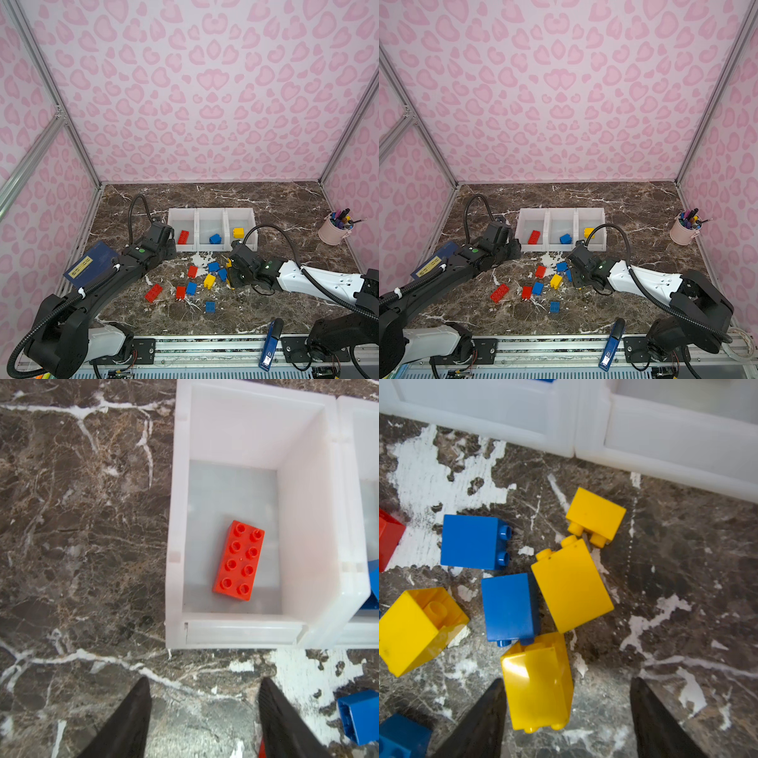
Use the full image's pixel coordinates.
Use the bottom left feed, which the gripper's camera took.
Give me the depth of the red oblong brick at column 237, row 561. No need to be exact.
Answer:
19 centimeters.
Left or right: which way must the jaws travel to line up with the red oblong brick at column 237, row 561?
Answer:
Right.
